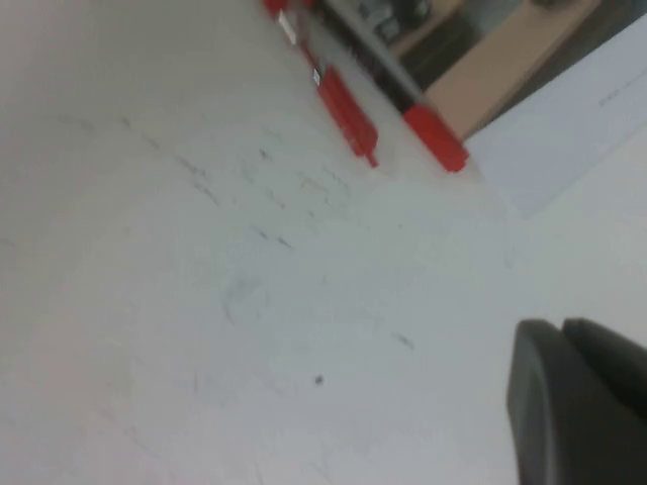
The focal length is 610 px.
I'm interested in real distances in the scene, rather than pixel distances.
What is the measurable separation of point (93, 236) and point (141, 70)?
87mm

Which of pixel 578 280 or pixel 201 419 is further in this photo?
pixel 578 280

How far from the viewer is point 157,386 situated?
0.28 m

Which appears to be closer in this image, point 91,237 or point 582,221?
point 91,237

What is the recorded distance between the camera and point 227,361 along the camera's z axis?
0.953 ft

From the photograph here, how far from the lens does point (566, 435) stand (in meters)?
0.07

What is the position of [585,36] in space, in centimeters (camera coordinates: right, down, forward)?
(15.1, -11.9, 34.5)

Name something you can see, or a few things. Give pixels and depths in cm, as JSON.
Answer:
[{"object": "pen", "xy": [343, 98], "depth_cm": 31.5}]

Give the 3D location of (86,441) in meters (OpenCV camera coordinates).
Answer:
(-0.103, 0.087, 0.277)

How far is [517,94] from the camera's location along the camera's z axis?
0.33 meters

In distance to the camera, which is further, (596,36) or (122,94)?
(596,36)

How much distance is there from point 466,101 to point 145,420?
229 millimetres

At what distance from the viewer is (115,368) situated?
0.28 m

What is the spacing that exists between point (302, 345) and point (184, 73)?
0.15 metres

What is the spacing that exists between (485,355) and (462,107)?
0.428ft

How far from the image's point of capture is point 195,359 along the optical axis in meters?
0.29

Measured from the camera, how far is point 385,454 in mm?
294

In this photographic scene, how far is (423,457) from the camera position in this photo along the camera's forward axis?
11.69 inches
